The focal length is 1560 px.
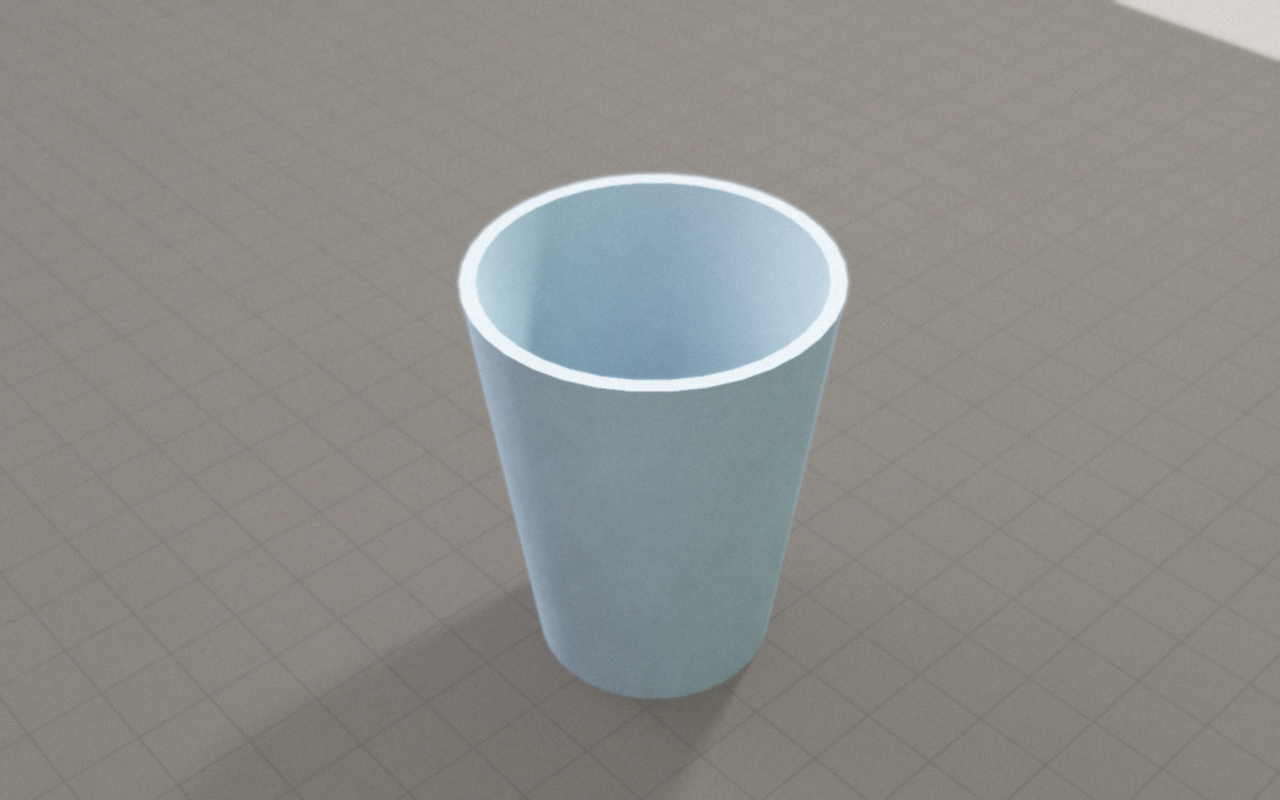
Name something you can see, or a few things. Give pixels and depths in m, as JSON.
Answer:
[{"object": "cup", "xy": [653, 464], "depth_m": 0.282}]

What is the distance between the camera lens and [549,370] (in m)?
0.27

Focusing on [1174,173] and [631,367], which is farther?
[1174,173]

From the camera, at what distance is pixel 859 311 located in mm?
446

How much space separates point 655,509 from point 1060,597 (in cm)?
11.7

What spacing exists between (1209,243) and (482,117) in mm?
242

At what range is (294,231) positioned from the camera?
48.3 cm

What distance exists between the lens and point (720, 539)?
30.1cm

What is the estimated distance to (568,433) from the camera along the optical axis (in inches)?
11.07

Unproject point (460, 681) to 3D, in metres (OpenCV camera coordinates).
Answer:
(-0.039, 0.061, 0.339)

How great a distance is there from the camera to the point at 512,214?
314 mm

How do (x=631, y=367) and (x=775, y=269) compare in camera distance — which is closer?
(x=775, y=269)

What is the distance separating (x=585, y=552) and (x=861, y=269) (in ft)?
0.62

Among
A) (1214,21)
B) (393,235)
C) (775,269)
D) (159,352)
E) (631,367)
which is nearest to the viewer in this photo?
(775,269)

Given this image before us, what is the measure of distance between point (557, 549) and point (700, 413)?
5.2cm

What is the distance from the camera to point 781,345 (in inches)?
12.81

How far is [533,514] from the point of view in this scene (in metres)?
0.31

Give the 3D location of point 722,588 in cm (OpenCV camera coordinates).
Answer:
(1.6, 3.8, 31.3)
